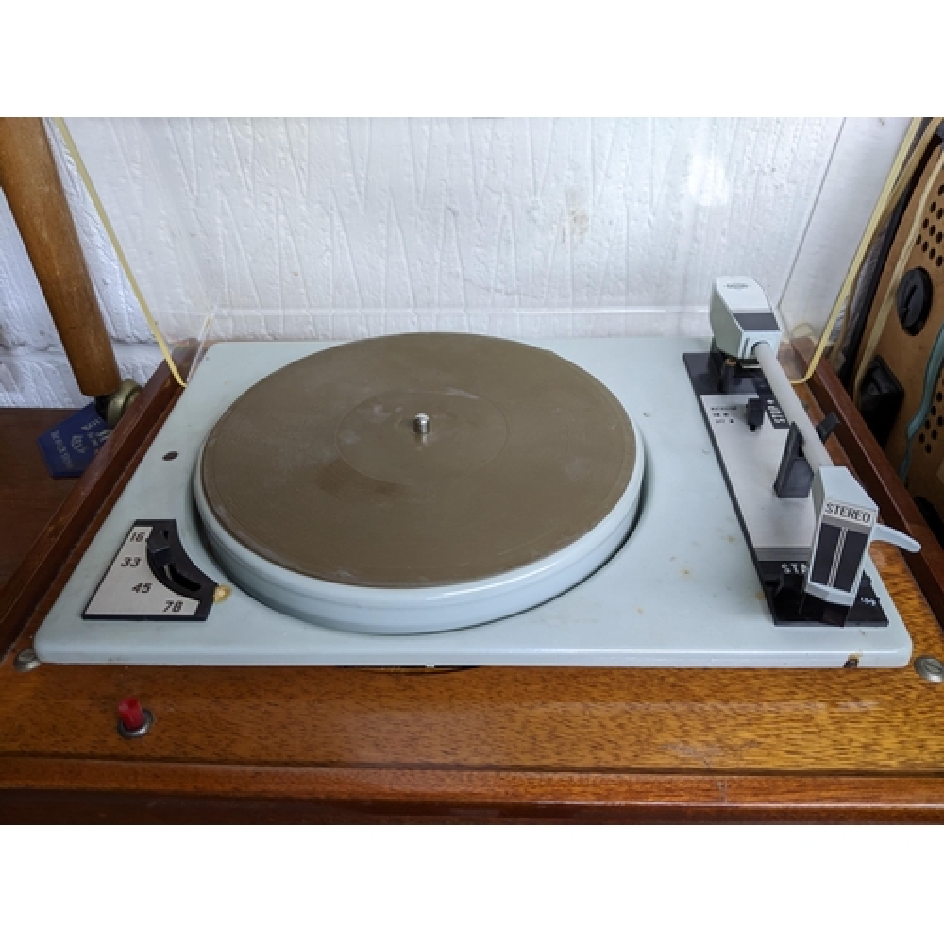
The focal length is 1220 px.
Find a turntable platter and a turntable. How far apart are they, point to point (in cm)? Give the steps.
Turntable platter: pixel (420, 478), depth ≈ 62.5 cm
Turntable: pixel (489, 514), depth ≈ 60.1 cm
Gap across the image ≈ 3.9 cm
Depth gap = 62.5 - 60.1 = 2.4 cm
Total distance = √(gap across the image² + depth gap²) = √(3.9² + 2.4²) = 4.6 cm
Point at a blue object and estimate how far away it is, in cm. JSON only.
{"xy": [74, 442], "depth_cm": 82.2}
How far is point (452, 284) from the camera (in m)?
0.801
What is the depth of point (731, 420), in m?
0.679
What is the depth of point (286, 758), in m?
0.540
